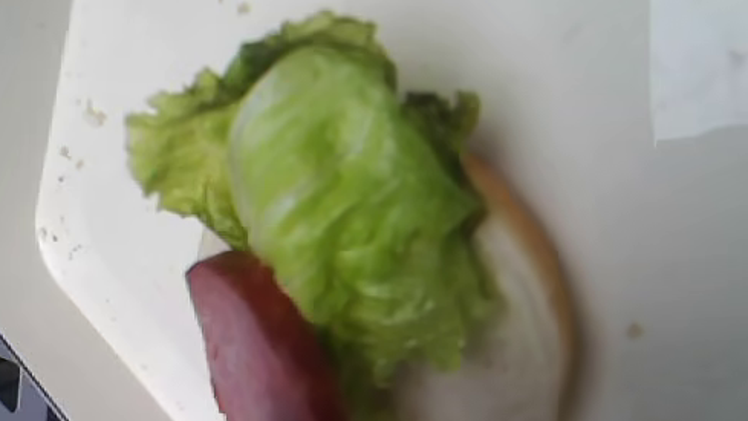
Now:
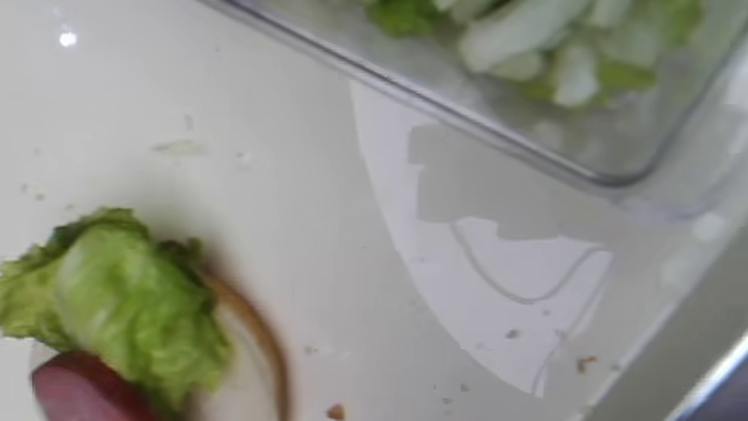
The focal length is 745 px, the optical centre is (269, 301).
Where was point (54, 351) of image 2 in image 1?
[224, 244]
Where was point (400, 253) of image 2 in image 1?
out of view
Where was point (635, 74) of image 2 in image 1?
out of view
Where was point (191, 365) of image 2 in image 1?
[421, 320]
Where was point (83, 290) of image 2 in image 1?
[266, 156]
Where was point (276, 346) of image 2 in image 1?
[574, 311]
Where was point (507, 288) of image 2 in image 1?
out of view
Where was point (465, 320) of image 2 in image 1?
out of view
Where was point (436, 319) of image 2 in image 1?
out of view
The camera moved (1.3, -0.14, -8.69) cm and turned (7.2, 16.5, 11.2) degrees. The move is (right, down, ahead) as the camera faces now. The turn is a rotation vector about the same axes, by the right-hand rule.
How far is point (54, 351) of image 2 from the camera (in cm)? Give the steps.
In image 1: (224, 244)
Lens distortion: small
Corrected for the turn = (224, 244) rotated by (-7.2, -16.5, -11.2) degrees = (-2, 370)
Disparity in x = -2 − 54 = -56 px
Pixels from centre = -2 − 269 = -271 px
Depth = (focal length × move right − pixels from centre × move ahead) / disparity = (745 × 1.3 − (-271) × (-8.69)) / (-56) = (968.5 − 2354.99) / (-56) = -1386.49 / (-56) = 24.8 cm
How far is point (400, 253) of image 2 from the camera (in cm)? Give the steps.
In image 1: out of view, so can't triangulate
Estimated depth ≈ 20.2 cm
